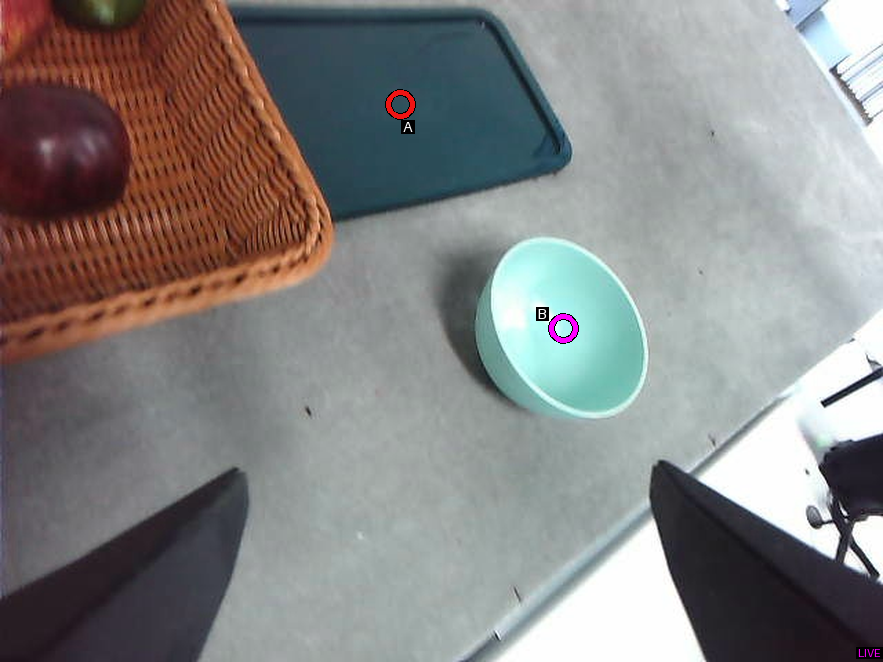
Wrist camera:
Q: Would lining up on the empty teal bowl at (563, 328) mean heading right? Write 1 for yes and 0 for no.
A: 1
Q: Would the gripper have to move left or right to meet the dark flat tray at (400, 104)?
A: left
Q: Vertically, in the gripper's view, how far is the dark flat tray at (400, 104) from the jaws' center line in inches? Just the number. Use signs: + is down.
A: -2.6
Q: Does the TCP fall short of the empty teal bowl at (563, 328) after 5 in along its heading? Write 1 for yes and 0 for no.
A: 1
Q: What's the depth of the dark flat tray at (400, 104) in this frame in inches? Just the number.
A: 18.3
